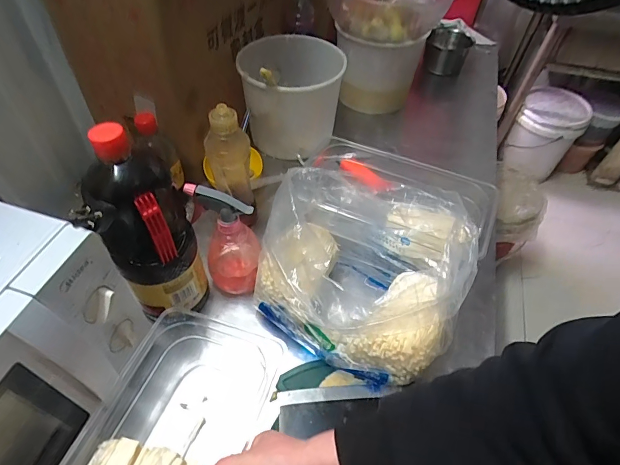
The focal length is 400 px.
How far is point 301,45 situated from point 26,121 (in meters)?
0.537

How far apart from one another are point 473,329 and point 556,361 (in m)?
0.339

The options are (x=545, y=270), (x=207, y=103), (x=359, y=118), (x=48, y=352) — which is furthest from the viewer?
(x=545, y=270)

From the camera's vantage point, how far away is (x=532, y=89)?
1.608m

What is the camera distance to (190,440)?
494mm

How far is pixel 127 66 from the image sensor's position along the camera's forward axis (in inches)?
25.36

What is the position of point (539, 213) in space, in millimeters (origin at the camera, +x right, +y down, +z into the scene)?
(756, -63, 1321)

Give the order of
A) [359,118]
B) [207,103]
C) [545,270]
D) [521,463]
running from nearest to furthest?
[521,463] < [207,103] < [359,118] < [545,270]

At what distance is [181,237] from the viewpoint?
527mm

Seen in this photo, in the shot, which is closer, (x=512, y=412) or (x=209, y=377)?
(x=512, y=412)

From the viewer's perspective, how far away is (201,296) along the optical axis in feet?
1.969

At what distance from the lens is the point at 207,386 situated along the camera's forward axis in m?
0.542

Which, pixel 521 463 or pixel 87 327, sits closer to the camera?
pixel 521 463

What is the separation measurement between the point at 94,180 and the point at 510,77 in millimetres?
1702

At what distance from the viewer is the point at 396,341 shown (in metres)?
0.505

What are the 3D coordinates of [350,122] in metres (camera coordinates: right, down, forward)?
(0.098, -0.266, 0.966)

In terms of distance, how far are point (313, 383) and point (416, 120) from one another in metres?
0.777

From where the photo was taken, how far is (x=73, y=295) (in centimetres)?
38.5

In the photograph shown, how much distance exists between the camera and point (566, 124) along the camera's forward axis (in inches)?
65.55

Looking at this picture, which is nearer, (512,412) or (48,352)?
(512,412)

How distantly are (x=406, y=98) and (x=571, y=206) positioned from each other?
3.664 ft

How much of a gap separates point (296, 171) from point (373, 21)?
0.448 meters

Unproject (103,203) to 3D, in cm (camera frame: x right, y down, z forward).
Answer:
(-21.0, -3.0, 40.6)
